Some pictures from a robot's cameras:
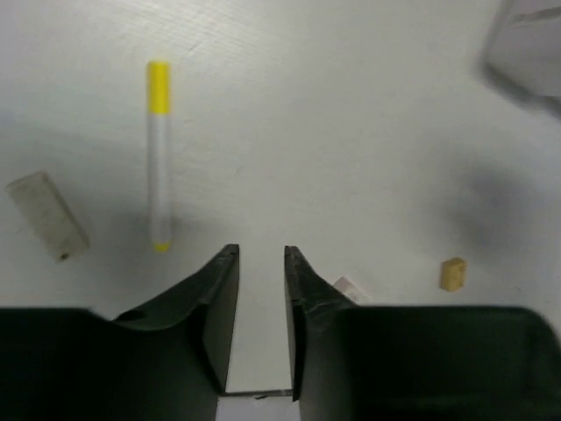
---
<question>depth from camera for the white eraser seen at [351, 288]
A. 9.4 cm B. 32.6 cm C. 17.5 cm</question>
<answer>B. 32.6 cm</answer>
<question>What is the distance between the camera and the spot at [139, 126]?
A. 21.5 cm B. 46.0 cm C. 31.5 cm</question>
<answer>A. 21.5 cm</answer>
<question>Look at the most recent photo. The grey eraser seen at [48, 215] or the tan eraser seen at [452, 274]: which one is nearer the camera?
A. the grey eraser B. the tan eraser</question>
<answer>A. the grey eraser</answer>
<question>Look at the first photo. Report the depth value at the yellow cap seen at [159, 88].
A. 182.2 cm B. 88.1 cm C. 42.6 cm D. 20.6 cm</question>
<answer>D. 20.6 cm</answer>
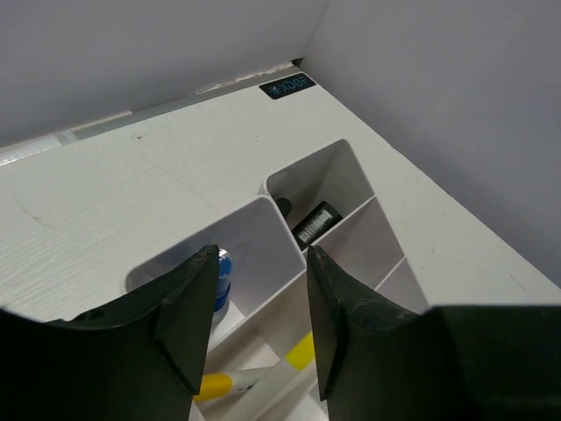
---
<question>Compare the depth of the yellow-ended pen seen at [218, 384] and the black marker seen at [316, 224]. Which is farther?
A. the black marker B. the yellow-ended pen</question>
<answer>A. the black marker</answer>
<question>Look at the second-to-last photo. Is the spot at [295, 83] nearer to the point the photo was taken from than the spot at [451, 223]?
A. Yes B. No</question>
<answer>A. Yes</answer>
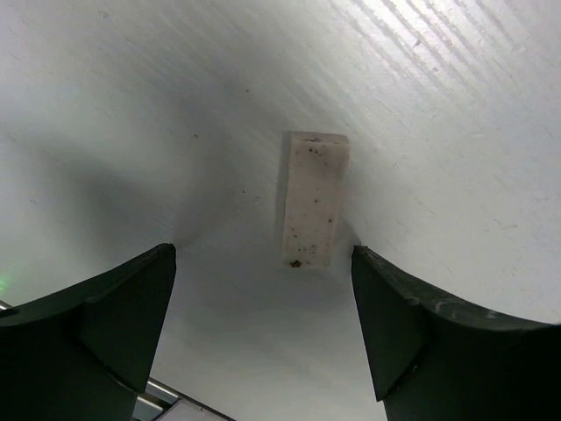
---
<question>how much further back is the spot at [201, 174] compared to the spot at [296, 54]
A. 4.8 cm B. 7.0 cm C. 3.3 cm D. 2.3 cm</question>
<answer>D. 2.3 cm</answer>
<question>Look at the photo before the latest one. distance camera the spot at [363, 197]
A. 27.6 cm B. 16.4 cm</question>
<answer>A. 27.6 cm</answer>
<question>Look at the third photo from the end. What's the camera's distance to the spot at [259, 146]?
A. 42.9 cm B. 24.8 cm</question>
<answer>B. 24.8 cm</answer>
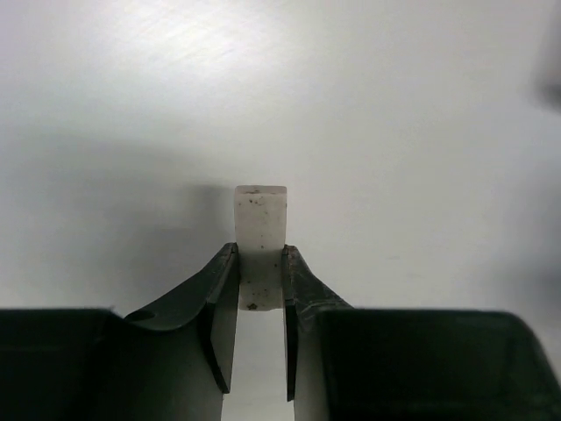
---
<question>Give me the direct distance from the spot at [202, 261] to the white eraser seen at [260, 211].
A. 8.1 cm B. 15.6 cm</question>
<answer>A. 8.1 cm</answer>
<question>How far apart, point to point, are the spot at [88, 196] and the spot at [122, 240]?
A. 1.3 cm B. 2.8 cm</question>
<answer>B. 2.8 cm</answer>
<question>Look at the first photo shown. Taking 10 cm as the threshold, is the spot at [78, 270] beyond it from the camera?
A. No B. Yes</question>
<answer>B. Yes</answer>
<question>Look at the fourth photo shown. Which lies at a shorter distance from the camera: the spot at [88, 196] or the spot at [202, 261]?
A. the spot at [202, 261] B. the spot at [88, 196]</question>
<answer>B. the spot at [88, 196]</answer>
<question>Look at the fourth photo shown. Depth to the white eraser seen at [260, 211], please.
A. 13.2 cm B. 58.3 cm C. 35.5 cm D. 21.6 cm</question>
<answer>A. 13.2 cm</answer>
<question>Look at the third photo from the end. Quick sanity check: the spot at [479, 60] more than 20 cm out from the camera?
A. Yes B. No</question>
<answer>A. Yes</answer>
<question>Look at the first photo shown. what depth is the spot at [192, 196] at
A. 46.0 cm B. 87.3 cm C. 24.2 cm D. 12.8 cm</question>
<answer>C. 24.2 cm</answer>
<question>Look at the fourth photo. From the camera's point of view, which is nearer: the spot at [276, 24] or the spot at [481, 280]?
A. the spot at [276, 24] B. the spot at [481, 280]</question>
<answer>A. the spot at [276, 24]</answer>
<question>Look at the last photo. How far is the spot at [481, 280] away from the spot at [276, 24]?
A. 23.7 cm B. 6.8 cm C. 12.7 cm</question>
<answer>A. 23.7 cm</answer>
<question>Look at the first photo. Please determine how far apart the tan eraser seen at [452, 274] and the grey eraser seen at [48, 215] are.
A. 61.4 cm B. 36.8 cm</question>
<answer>B. 36.8 cm</answer>
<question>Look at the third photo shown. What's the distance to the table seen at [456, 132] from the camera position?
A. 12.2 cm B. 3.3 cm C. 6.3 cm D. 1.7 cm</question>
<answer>A. 12.2 cm</answer>
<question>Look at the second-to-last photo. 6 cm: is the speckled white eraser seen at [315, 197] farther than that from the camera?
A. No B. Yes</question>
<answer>B. Yes</answer>
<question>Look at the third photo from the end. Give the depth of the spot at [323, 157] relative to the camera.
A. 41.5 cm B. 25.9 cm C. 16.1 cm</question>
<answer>B. 25.9 cm</answer>
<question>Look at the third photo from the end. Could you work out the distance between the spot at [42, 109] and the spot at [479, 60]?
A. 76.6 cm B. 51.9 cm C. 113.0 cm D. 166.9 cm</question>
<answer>B. 51.9 cm</answer>
